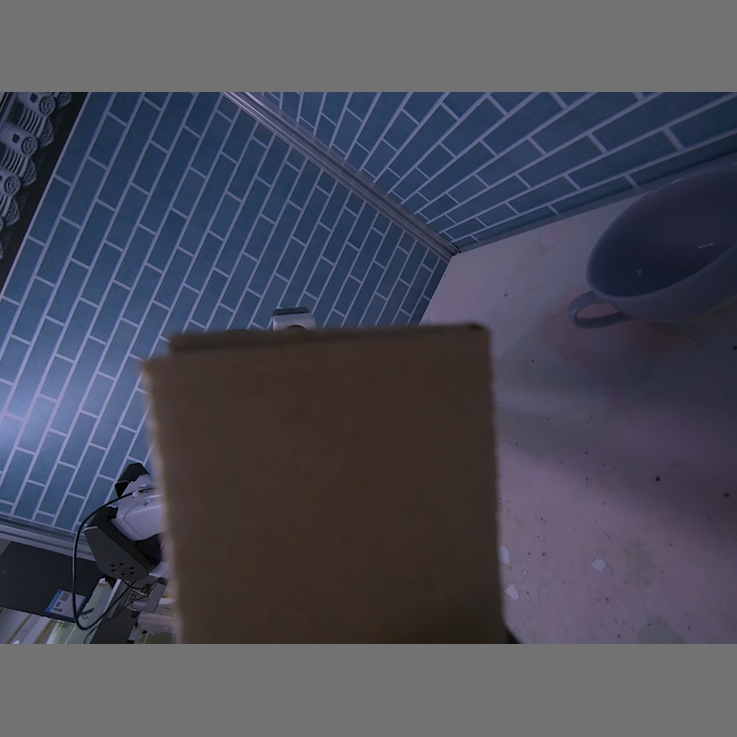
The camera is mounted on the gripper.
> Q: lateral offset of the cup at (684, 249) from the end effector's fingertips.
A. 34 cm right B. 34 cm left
A
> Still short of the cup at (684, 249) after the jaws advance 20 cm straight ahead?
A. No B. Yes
B
